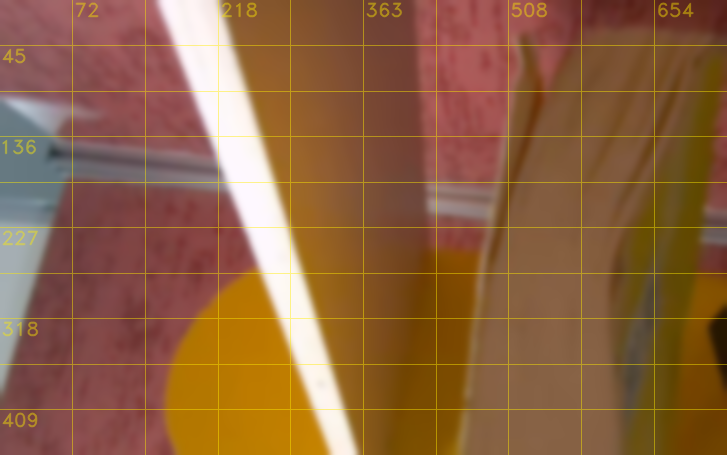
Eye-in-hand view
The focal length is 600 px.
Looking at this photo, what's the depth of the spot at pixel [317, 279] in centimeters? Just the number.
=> 19.2
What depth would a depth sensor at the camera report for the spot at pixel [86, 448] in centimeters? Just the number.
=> 82.9
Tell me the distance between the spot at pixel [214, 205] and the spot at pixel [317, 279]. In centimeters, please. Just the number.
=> 74.9
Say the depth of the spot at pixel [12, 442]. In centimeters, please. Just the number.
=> 85.1
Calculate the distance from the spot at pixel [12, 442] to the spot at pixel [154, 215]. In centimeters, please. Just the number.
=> 30.3
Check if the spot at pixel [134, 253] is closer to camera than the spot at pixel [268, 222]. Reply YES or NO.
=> NO.
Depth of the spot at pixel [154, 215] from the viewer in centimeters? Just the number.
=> 93.0
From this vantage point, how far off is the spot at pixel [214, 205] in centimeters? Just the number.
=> 92.0
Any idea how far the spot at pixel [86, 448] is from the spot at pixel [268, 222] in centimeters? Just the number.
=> 76.8
